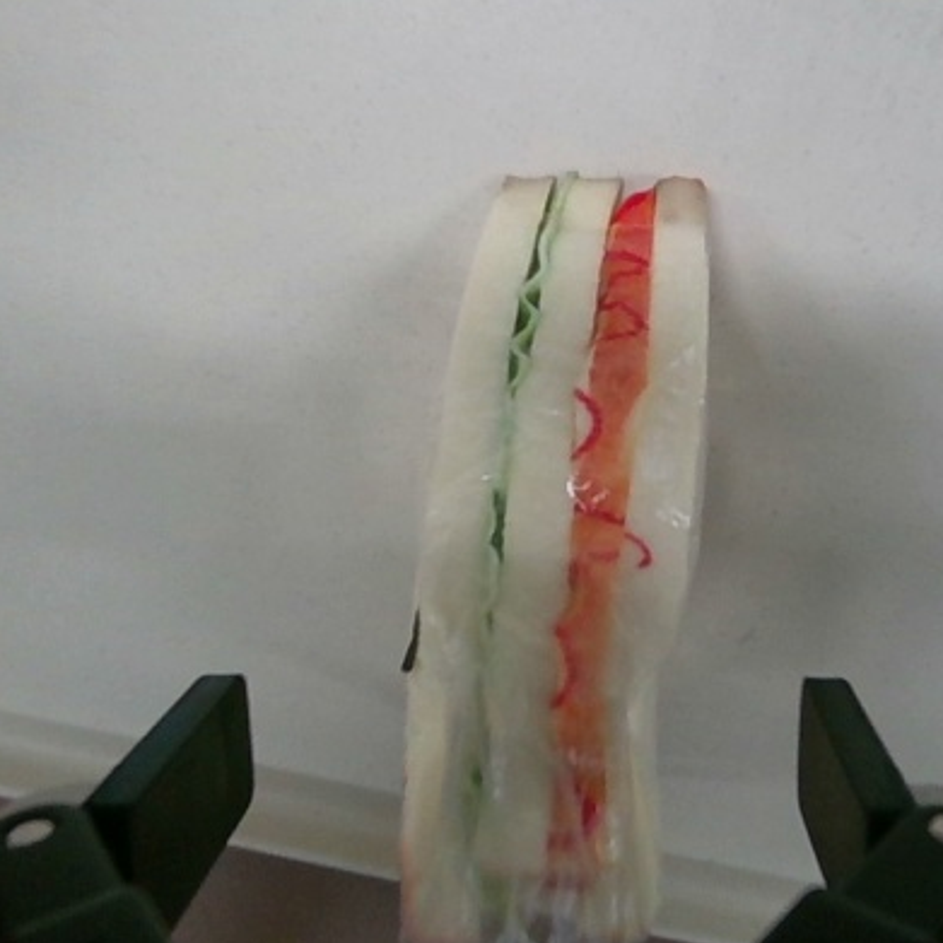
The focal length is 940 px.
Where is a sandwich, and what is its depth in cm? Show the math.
Location: (560, 572)
Endpoints: (420, 554), (689, 582)
Size in pixels = sqrt((689 - 420)**2 + (582 - 554)**2) = 270 px
Actual size ~ 4.6 cm
Depth = focal length * actual size / size in pixels = 940 * 4.6 / 270 = 16.0 cm
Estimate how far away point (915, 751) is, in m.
0.253
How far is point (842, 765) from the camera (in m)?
0.120
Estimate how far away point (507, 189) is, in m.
0.209
